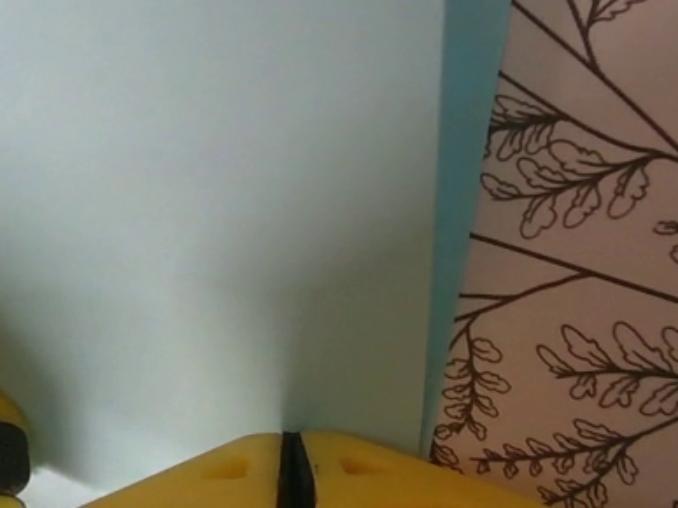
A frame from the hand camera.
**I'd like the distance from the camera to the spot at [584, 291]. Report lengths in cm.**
7.3 cm

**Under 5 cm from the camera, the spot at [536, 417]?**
no

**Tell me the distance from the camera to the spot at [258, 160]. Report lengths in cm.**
8.2 cm

